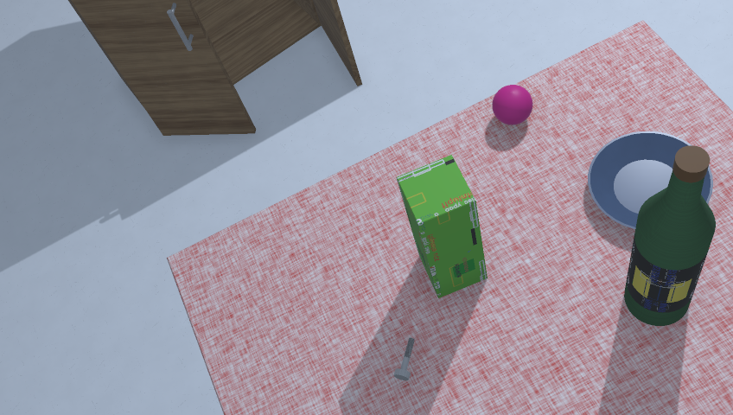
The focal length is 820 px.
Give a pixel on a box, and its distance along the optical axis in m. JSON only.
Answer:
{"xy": [444, 225], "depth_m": 0.910}

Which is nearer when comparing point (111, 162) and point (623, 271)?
point (623, 271)

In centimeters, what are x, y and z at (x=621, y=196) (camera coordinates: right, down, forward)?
(33.5, -1.4, 107.3)

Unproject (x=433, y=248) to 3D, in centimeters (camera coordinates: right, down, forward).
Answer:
(7.7, 4.7, 94.3)

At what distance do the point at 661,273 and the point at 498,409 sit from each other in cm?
25.0

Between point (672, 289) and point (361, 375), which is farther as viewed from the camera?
point (361, 375)

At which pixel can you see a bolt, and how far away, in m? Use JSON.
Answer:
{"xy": [402, 371], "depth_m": 0.991}

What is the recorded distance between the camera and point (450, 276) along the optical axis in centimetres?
101.3

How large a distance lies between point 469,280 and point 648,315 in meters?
0.219

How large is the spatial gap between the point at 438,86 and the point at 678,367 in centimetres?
118.8

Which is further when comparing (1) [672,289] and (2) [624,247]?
(2) [624,247]

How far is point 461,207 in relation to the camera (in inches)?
35.13

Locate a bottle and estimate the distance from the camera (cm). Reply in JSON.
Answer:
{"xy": [671, 243], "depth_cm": 81.8}

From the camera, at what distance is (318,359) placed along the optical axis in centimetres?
104.0

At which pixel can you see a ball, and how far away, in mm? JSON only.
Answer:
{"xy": [512, 105], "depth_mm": 1125}

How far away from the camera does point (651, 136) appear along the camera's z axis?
109.3 centimetres

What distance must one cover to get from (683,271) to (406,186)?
12.12 inches

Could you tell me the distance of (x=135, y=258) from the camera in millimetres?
1926

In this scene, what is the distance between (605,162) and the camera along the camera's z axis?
109.2cm

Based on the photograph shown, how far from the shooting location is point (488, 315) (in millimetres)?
1027

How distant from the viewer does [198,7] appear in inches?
81.97
